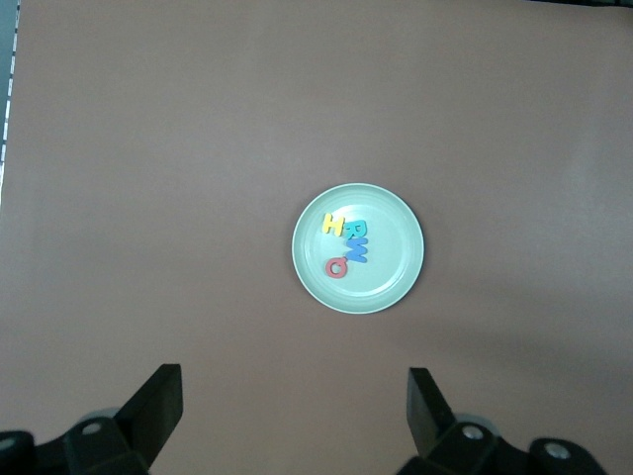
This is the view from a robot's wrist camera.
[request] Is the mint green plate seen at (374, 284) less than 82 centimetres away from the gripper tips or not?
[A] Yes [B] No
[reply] A
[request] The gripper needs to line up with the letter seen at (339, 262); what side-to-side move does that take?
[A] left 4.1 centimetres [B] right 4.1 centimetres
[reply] B
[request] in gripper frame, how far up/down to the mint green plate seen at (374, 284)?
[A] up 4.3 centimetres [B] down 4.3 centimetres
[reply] B
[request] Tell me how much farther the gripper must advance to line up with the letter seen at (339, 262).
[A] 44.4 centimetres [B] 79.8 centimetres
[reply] A
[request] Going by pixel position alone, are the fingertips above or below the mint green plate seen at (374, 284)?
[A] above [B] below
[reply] B
